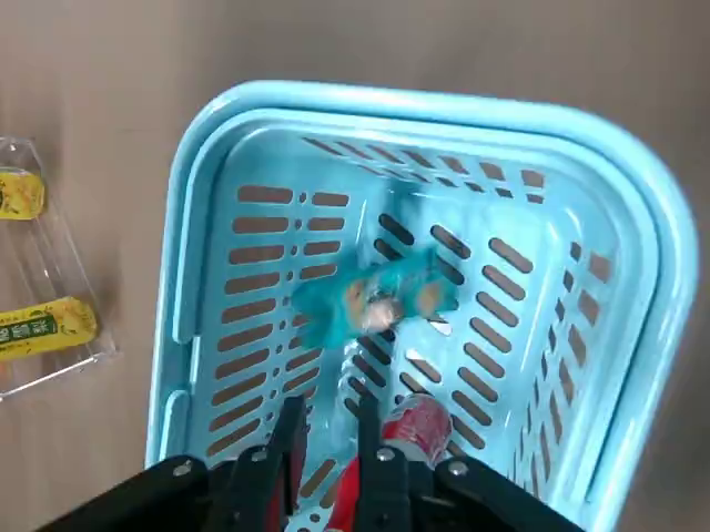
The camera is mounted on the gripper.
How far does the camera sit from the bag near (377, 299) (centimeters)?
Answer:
About 33.3 cm.
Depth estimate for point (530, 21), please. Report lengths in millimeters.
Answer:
The depth is 307 mm.
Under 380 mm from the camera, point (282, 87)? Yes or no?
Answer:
Yes.
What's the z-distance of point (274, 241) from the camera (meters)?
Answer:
It's about 0.284 m away.
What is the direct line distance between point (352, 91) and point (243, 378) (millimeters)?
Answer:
Around 205 mm, point to point.
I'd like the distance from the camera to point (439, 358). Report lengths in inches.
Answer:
Approximately 14.1 in.
